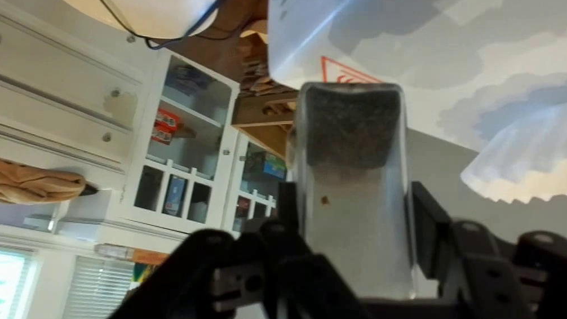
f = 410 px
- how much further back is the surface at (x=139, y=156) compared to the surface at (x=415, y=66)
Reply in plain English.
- The surface at (x=139, y=156) is farther by 1.46m.
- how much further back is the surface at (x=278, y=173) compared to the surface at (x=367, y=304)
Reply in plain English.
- The surface at (x=278, y=173) is farther by 2.36m.
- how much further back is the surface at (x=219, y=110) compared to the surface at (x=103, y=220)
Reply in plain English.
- The surface at (x=219, y=110) is farther by 0.54m.
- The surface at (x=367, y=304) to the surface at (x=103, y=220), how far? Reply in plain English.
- Best guess: 1.69m.
